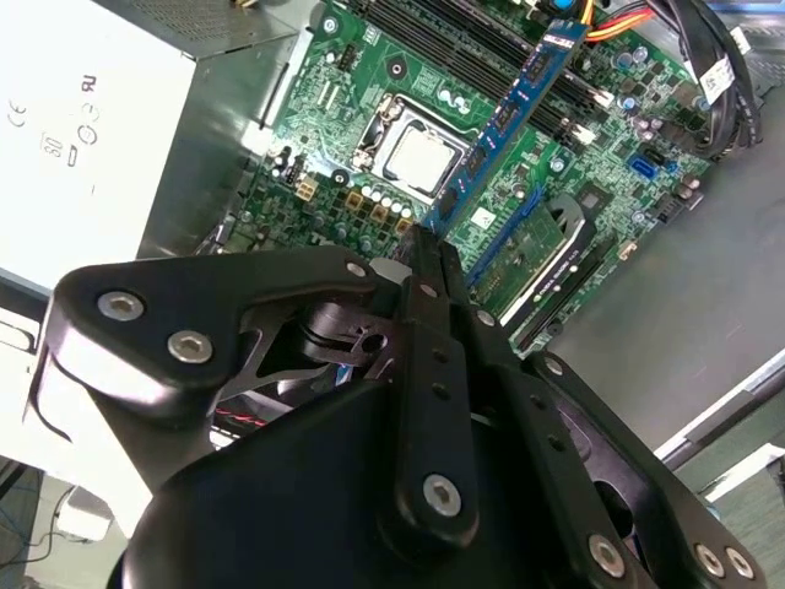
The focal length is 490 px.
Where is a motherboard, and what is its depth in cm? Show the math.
Pixel: (399, 86)
Edges: (286, 93), (667, 222)
Size in pixels = √((667 − 286)² + (222 − 93)²) = 402 px
Actual size ≈ 25.0 cm
Distance from the camera = focal length × actual size ÷ size in pixels = 490 × 25.0 ÷ 402 = 30.5 cm
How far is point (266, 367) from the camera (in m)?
0.11
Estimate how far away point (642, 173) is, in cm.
29.7
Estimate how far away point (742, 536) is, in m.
1.83
